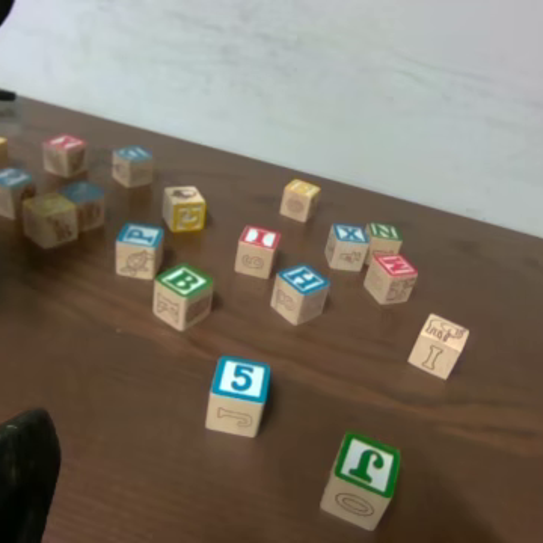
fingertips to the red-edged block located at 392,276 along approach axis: 11.3 in
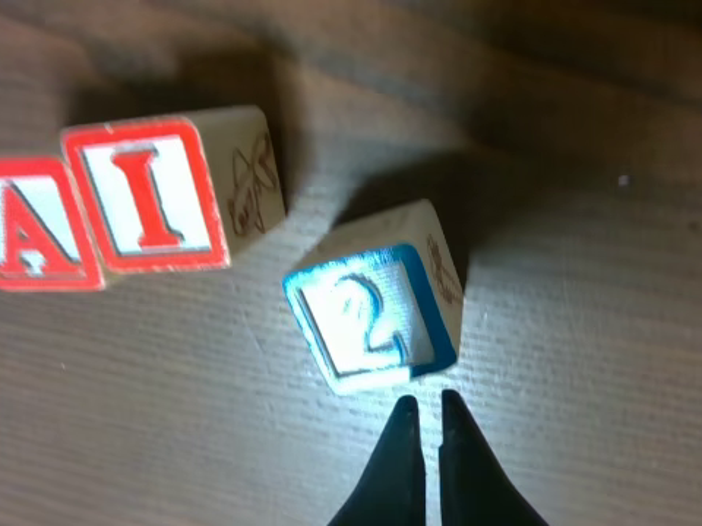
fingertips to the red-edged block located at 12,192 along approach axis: 0.8 in
